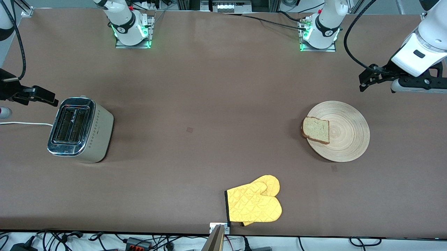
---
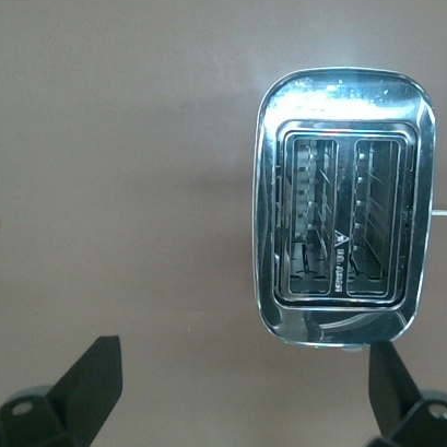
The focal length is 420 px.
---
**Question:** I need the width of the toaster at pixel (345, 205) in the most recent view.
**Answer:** Approximately 6.1 in.

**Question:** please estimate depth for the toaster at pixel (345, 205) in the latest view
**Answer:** Approximately 14.4 in.

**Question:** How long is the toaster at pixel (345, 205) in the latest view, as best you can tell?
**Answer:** Approximately 9.7 in.

